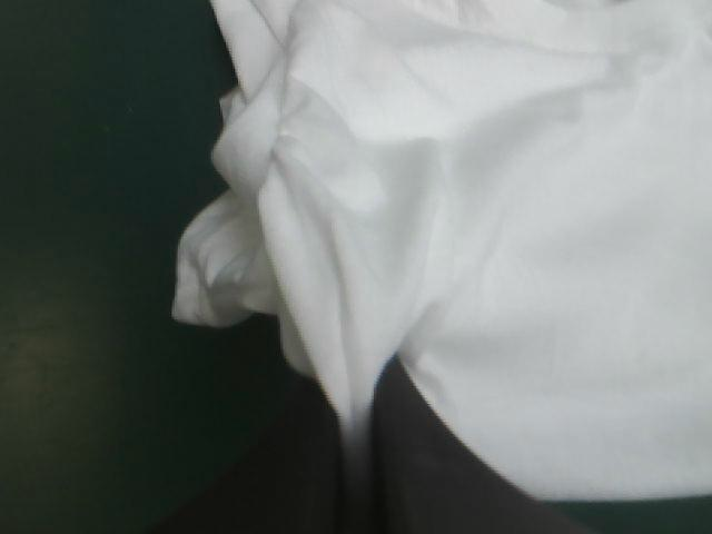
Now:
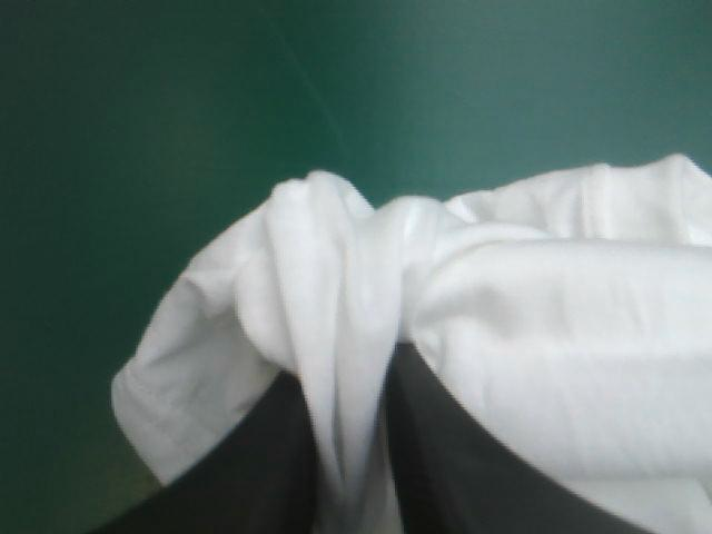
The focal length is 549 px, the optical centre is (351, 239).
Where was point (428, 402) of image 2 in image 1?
on the gripper
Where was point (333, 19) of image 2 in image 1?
out of view
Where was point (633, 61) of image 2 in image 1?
out of view
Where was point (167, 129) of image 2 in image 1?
out of view
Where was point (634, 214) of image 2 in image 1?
out of view
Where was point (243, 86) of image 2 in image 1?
out of view
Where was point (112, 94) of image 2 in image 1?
out of view
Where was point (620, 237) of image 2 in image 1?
out of view
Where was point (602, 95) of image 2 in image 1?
out of view
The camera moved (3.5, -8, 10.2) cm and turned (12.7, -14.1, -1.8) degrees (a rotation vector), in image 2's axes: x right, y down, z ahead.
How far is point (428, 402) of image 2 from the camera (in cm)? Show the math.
In image 1: it moves with the camera, so can't triangulate
Depth by eye ~ 9.0 cm
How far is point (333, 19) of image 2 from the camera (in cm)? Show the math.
In image 1: out of view, so can't triangulate
Depth by eye ~ 20.3 cm
